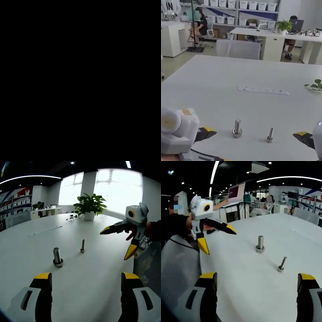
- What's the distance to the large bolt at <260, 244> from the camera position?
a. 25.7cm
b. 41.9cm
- a
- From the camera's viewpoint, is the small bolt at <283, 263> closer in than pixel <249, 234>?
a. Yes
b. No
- a
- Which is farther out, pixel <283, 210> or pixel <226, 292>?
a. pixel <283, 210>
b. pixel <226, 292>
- a
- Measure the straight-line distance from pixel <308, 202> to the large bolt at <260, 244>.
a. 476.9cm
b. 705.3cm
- a
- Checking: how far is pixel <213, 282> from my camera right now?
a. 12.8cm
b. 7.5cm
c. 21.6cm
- b
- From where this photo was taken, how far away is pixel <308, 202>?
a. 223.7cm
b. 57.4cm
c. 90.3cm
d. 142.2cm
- a
